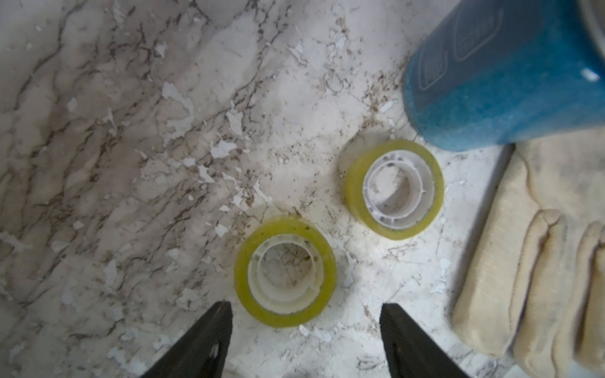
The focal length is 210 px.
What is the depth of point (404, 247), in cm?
12.3
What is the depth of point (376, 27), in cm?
11.7
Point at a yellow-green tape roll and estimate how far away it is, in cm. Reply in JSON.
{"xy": [282, 307], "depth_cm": 10.7}
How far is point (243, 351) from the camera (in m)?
0.117
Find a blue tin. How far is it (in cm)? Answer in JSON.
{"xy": [505, 74], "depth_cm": 6.6}
